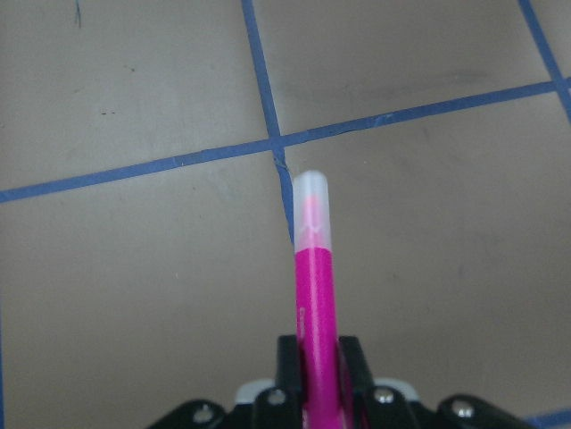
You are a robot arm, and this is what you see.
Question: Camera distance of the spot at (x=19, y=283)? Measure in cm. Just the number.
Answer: 32.2

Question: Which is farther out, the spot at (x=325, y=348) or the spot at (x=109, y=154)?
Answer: spot at (x=109, y=154)

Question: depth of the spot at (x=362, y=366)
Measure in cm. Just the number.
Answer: 12.4

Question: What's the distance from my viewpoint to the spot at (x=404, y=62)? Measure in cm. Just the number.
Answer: 35.2

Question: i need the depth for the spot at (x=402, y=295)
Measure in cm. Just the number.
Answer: 30.6

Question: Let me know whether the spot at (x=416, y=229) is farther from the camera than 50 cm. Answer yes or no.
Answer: No.

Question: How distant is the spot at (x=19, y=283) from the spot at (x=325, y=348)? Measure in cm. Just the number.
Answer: 28.5

